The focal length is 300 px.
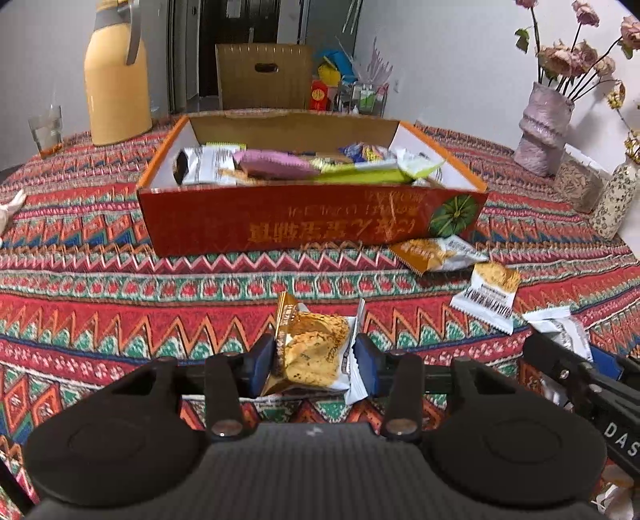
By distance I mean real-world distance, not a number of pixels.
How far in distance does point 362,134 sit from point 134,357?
0.415 meters

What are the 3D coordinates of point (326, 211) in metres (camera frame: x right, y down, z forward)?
(0.009, -0.046, 0.240)

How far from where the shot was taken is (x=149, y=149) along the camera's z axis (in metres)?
0.417

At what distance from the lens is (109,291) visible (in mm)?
206

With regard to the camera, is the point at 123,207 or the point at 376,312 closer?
the point at 376,312

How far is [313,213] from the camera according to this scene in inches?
9.42

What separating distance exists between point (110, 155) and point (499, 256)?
61.4 centimetres

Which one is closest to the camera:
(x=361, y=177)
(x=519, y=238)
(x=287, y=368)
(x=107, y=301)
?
(x=287, y=368)

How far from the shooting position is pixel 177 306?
207 millimetres

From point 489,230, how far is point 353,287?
22.6 cm

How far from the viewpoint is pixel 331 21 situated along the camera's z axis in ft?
7.036

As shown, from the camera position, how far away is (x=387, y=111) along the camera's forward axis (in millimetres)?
1819

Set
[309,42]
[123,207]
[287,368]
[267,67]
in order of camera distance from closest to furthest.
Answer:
[287,368] < [123,207] < [267,67] < [309,42]

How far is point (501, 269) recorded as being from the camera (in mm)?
234

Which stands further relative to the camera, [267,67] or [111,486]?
[267,67]

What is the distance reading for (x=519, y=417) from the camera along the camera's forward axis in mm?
53

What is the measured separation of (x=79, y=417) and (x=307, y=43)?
122.87 inches

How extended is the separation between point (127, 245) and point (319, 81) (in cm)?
189.7

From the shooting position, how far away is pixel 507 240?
0.328 m

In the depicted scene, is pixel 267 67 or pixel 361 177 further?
pixel 267 67

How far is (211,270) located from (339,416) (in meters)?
0.152

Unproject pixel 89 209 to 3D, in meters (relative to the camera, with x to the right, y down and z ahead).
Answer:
(-0.280, -0.071, 0.287)

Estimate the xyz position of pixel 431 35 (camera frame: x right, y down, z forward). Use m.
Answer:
(0.618, -1.241, 1.155)
